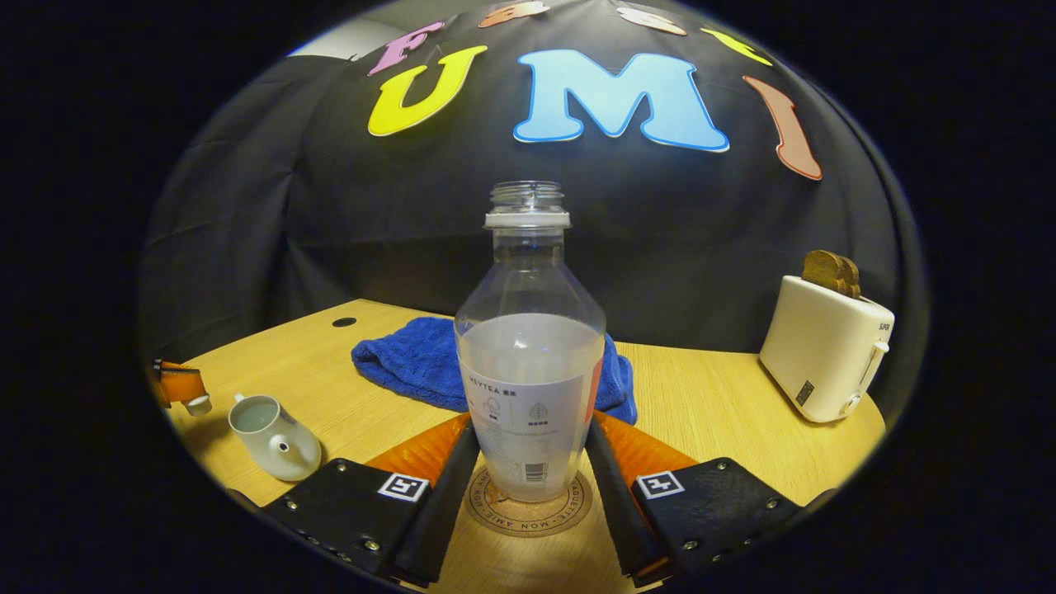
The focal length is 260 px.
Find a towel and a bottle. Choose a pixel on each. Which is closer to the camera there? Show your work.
Towel: pixel (408, 360), depth ≈ 29.8 cm
Bottle: pixel (530, 318), depth ≈ 8.3 cm
Depths: 8.3 < 29.8
Closer: bottle
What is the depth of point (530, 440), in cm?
8.5
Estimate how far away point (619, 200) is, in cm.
36.0
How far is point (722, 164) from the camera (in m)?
0.276
